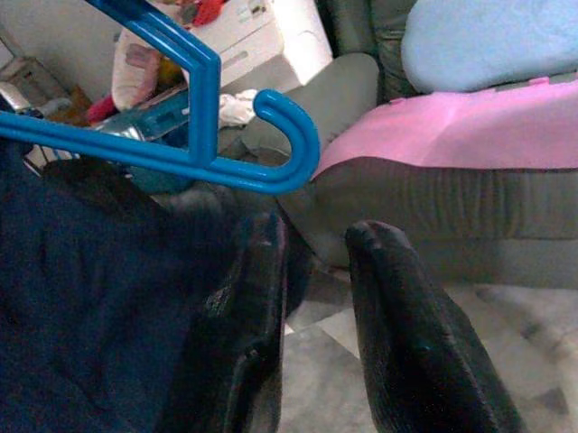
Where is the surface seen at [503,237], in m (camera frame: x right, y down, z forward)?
(0.443, 0.044, 0.746)

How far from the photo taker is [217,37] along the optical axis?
3.404 ft

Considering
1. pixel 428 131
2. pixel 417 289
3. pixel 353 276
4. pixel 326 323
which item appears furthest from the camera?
pixel 326 323

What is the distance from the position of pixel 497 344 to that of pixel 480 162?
1.429ft

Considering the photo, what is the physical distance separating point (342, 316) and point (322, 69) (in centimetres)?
76.2

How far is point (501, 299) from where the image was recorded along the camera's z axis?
892mm

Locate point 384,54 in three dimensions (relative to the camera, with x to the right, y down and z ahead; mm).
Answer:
(300, -509, 1138)

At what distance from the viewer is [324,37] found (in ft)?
3.869

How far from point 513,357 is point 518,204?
356 mm

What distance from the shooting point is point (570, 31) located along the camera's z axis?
82.1 centimetres

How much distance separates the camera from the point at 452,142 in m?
0.740

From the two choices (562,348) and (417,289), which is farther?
(562,348)

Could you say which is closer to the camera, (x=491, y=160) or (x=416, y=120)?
(x=491, y=160)

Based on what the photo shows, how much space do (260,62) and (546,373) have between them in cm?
99.7

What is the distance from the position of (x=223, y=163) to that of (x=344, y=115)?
910mm

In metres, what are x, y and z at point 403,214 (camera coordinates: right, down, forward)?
(0.255, -0.005, 0.813)

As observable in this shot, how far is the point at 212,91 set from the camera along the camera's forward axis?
14.8 cm

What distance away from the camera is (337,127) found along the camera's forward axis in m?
0.975

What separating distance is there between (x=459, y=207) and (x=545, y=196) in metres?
0.147

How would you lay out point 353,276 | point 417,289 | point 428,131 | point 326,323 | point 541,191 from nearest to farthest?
point 417,289, point 353,276, point 541,191, point 428,131, point 326,323

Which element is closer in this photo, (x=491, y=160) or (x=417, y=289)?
(x=417, y=289)

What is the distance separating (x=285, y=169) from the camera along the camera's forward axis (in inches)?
6.09

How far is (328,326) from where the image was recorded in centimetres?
102.0
